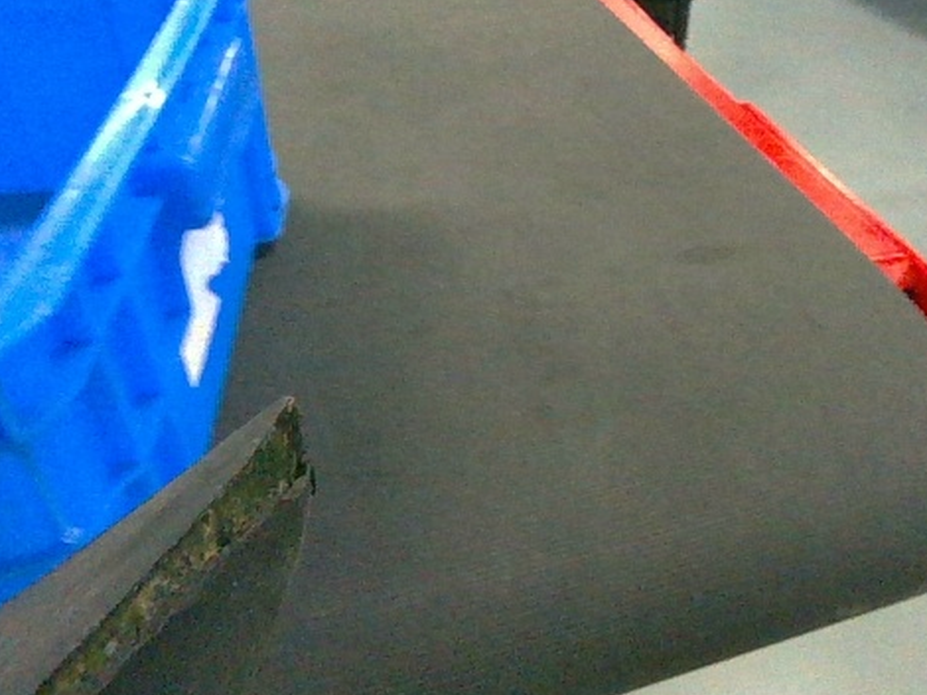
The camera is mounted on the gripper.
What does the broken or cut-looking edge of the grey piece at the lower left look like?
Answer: It has a rough, mottled texture in dark green, brown and yellowish tones.
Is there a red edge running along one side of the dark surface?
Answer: Yes, there is.
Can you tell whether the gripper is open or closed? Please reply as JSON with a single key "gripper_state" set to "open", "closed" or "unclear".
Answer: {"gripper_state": "unclear"}
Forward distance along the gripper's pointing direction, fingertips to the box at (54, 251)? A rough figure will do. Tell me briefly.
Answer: 9 cm forward.
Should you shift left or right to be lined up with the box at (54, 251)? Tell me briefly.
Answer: Pretty sure it's left.
